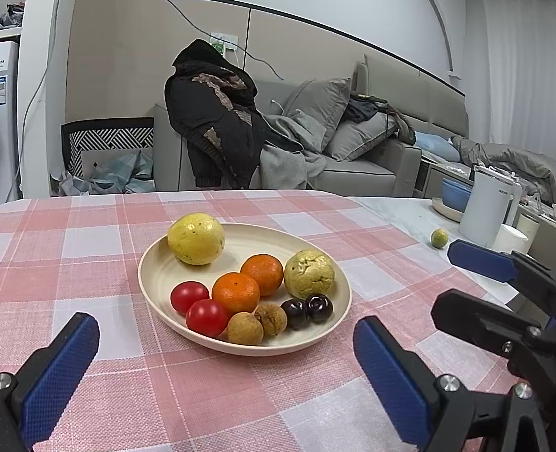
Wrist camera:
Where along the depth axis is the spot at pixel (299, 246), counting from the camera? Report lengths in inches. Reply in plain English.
From the viewpoint of this photo, the spot at pixel (299, 246) is 14 in away.

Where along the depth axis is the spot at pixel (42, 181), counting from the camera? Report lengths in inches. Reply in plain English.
From the viewpoint of this photo, the spot at pixel (42, 181) is 36 in away.

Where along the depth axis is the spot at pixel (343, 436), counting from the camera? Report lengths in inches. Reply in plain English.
From the viewpoint of this photo, the spot at pixel (343, 436) is 6 in away.

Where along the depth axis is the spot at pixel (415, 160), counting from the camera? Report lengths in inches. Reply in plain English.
From the viewpoint of this photo, the spot at pixel (415, 160) is 62 in away.

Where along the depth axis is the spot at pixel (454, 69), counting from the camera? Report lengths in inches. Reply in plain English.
From the viewpoint of this photo, the spot at pixel (454, 69) is 106 in away.

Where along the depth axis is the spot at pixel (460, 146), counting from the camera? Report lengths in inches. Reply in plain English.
From the viewpoint of this photo, the spot at pixel (460, 146) is 85 in away.

